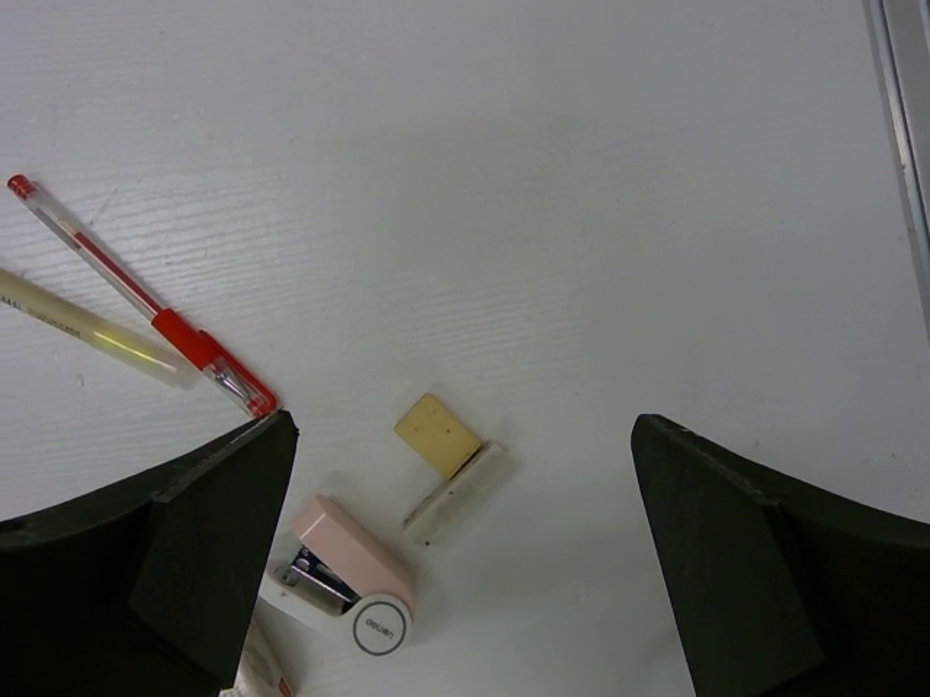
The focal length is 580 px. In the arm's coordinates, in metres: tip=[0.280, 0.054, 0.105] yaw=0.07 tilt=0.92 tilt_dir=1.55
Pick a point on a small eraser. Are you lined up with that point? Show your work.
Small eraser: at (430, 429)
Where the gripper would land, going straight down: (437, 409)
Offset right in the image: about -0.003 m
Offset up in the image: about -0.009 m
Image right, in the arm's axes = (cos(yaw), sin(yaw)) = (cos(0.07), sin(0.07)) = (0.998, 0.070)
Image up, in the arm's axes = (-sin(yaw), cos(yaw)) = (-0.070, 0.998)
Move = offset right * image right + offset up * image up = -0.003 * (0.998, 0.070) + (-0.009) * (-0.070, 0.998) = (-0.002, -0.009) m
Goal = tip + move = (0.280, 0.054) + (-0.002, -0.009) = (0.278, 0.045) m
Length of the move = sqrt((-0.002)^2 + (-0.009)^2) = 0.009 m
Lined up (within 0.02 m)? 0.009 < 0.02, so yes
